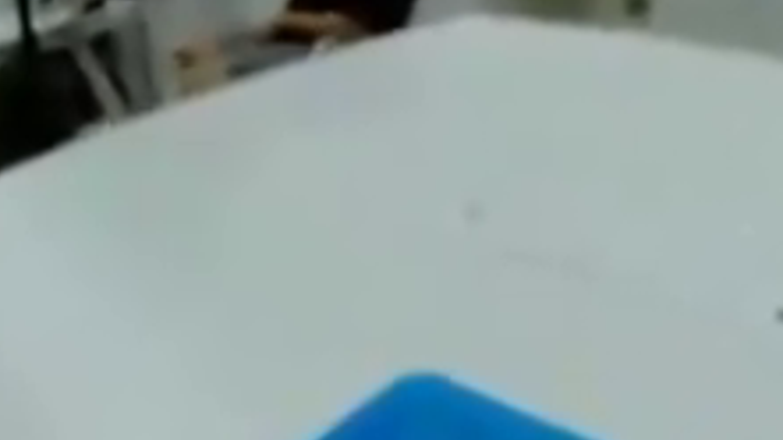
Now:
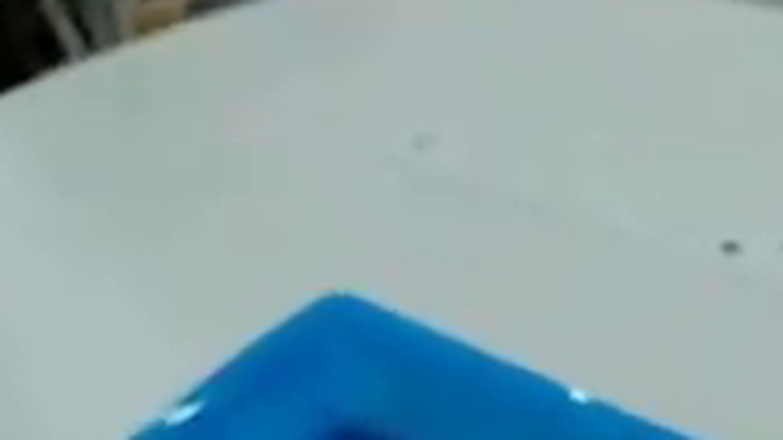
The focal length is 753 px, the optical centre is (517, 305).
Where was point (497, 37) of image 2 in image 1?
[541, 101]
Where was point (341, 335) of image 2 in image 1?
[423, 415]
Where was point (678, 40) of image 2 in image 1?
[718, 102]
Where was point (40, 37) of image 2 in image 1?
[78, 91]
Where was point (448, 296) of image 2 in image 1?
[513, 369]
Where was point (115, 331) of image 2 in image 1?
[179, 402]
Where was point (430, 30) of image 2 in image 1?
[474, 94]
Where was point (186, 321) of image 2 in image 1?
[252, 392]
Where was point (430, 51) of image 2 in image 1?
[475, 116]
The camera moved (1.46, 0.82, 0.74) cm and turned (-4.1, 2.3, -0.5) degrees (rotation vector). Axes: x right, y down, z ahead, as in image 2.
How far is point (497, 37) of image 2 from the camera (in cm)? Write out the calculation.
In image 1: (541, 101)
Lens distortion: too large to triangulate
Depth by eye ≈ 64.9 cm
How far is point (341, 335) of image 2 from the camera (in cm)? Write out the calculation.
In image 1: (423, 415)
Lens distortion: small
With the camera's turn undone = (423, 415) rotated by (4.1, -2.3, 0.5) degrees = (392, 360)
Parallax in x = 392 − 341 = 51 px
Pixels from centre = 392 − 517 = -125 px
Depth = (focal length × move right − pixels from centre × move ahead) ÷ parallax = (753 × 1.46 − (-125) × 0.74) ÷ 51 = (1099.38 − (-92.5)) ÷ 51 = 1191.88 ÷ 51 = 23.4 cm
